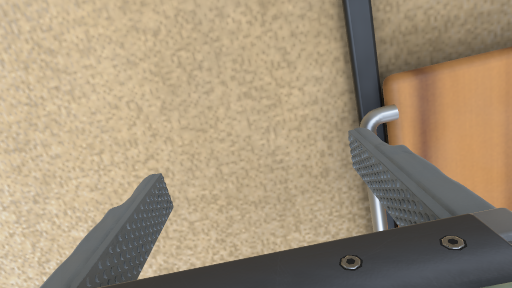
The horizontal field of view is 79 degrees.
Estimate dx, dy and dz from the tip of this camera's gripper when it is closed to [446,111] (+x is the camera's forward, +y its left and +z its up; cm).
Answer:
(1.8, -12.3, 3.7)

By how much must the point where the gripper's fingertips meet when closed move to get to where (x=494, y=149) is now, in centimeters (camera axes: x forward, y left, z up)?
(2.6, -16.1, 1.2)

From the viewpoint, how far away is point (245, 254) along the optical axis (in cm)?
27.3

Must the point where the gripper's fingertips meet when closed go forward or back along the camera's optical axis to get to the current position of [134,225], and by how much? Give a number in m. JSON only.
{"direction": "back", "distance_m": 0.045}

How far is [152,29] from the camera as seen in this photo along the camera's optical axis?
216 millimetres

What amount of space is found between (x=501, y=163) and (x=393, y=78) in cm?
9.9

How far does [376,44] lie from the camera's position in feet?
0.719

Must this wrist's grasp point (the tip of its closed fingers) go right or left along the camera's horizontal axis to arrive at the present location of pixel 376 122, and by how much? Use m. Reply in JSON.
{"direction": "right", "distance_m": 0.072}

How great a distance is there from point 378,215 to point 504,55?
0.415ft

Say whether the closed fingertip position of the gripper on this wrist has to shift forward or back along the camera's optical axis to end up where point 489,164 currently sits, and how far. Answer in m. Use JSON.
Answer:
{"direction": "forward", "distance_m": 0.029}

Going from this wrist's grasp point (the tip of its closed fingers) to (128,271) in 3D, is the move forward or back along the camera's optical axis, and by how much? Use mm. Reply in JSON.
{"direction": "back", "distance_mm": 58}

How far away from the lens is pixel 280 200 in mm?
257

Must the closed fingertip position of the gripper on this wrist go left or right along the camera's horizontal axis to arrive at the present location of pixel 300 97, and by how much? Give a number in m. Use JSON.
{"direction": "right", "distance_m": 0.032}

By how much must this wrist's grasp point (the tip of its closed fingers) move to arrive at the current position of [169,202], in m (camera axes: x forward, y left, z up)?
(0.000, 0.052, -0.019)

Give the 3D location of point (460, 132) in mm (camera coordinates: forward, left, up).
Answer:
(208, -136, 8)

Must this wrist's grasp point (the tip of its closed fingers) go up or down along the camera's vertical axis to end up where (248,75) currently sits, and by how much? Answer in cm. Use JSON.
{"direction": "up", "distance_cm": 6.5}

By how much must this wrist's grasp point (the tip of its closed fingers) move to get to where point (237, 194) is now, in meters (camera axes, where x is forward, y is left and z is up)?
(0.070, 0.016, -0.026)

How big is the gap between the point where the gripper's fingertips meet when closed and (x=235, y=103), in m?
0.067

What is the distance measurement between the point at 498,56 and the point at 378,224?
13.0cm

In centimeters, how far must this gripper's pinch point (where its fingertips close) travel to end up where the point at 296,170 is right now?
7.1
